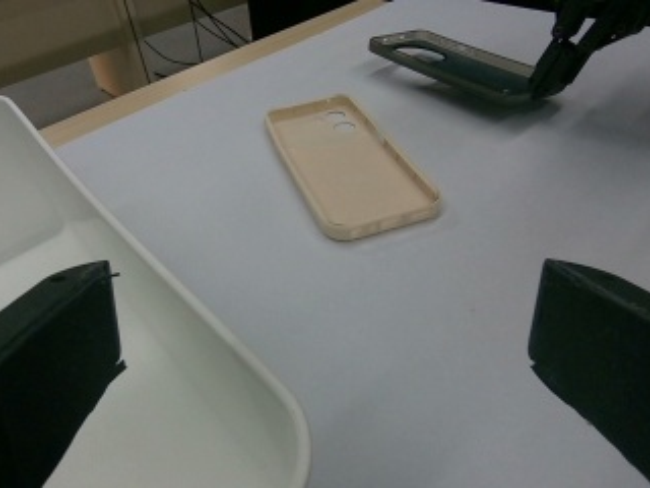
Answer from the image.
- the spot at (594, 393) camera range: 8.1 cm
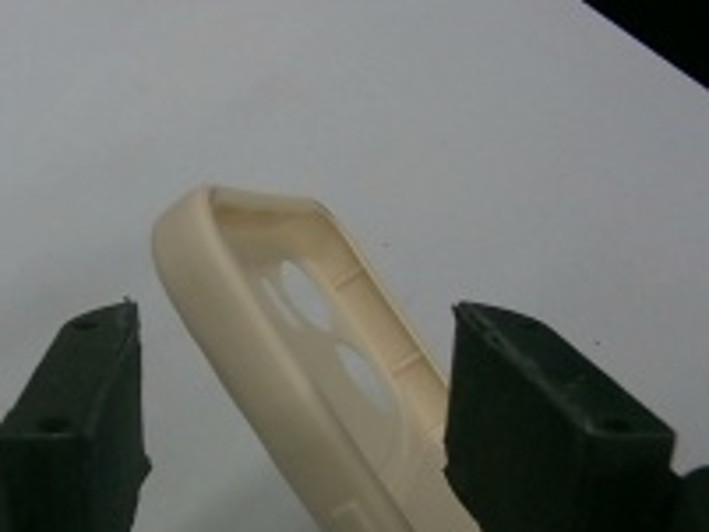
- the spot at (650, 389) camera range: 31.3 cm
